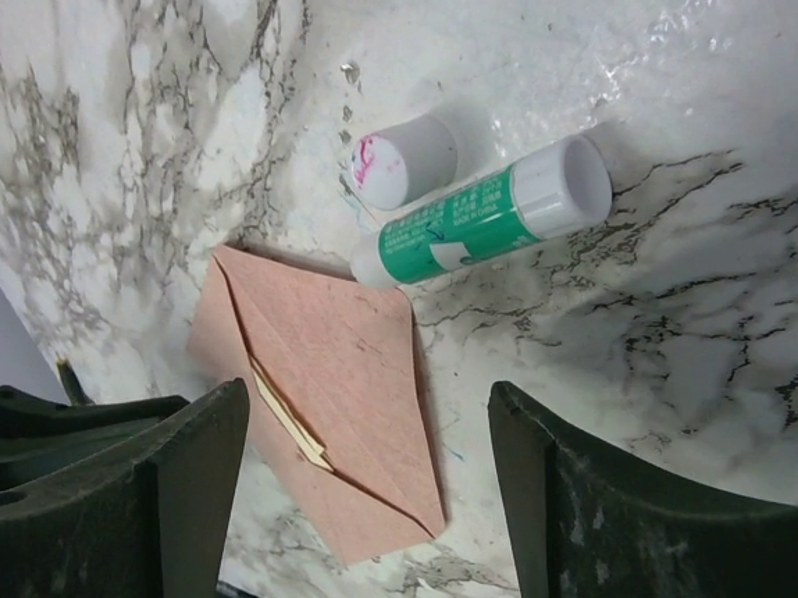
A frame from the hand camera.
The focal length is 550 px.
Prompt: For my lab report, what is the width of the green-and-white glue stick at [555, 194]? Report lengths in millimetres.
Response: 17 millimetres

